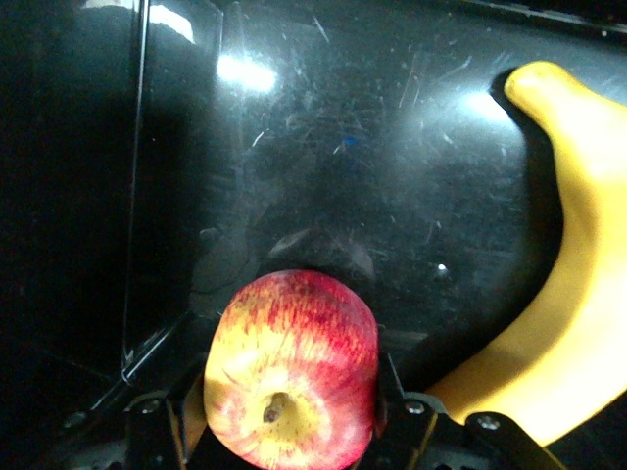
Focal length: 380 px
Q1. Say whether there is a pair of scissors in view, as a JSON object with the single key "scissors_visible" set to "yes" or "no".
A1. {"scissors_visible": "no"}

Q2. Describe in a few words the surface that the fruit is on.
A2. A shiny, scratched black plastic tray or bin

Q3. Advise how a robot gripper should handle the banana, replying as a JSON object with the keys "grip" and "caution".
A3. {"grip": "close the jaws gently across the middle of its curved body", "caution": "use light force so that it doesn't bruise"}

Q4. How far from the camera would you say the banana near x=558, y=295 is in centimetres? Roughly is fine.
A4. 14 centimeters

